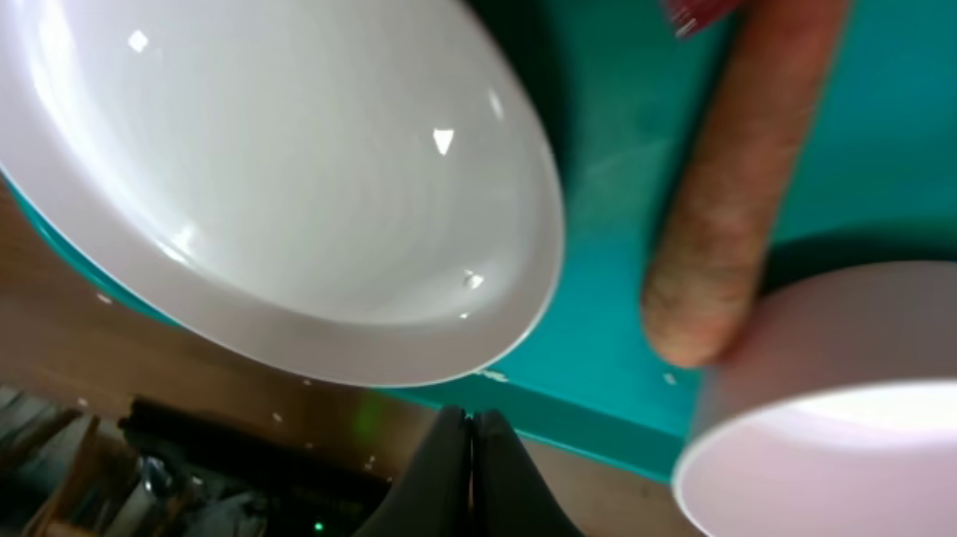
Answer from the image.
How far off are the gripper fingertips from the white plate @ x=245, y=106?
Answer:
4.7 inches
